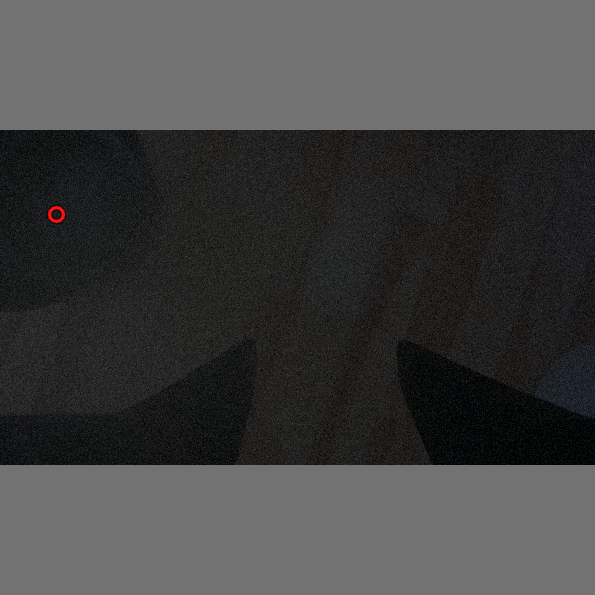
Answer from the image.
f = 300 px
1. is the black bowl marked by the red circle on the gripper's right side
no
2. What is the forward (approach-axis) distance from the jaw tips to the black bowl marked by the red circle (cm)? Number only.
16
